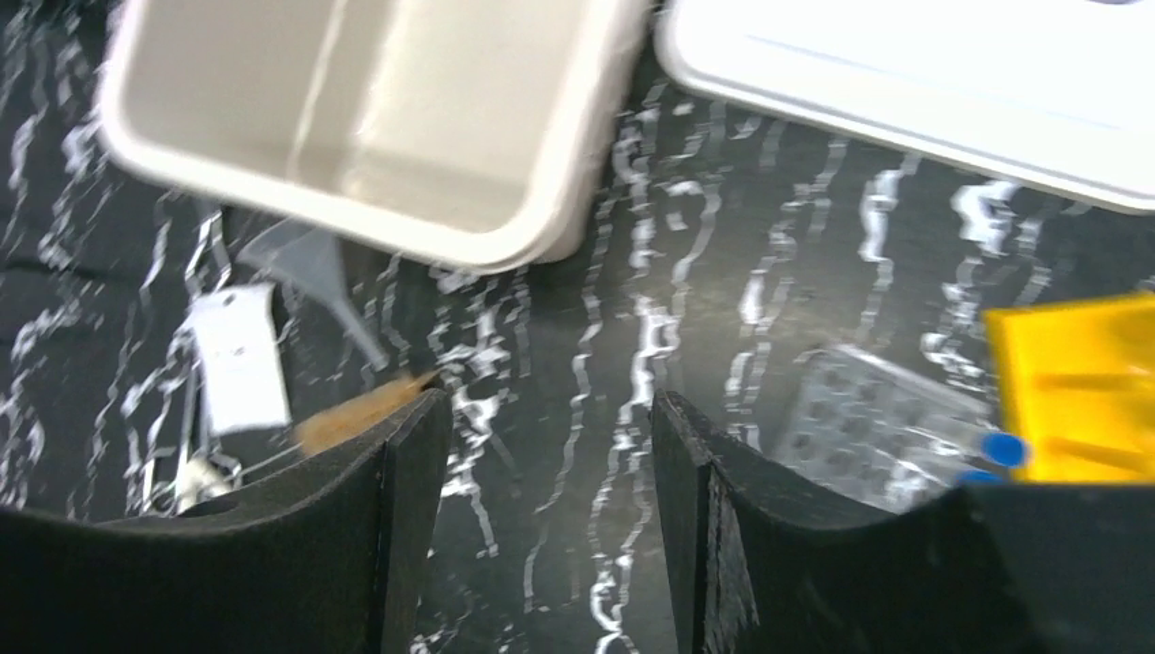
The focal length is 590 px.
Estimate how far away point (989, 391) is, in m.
0.311
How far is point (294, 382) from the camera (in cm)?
39.1
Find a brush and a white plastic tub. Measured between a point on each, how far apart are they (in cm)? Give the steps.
Brush: at (342, 421), depth ≈ 36.0 cm
White plastic tub: at (398, 121), depth ≈ 38.3 cm
Difference in the image plane ≈ 19.3 cm
Depth difference = 38.3 - 36.0 = 2.3 cm
Straight-line distance = sqrt(difference in the image plane^2 + depth difference^2) = sqrt(19.3^2 + 2.3^2) = 19.4 cm
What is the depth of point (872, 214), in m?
0.327
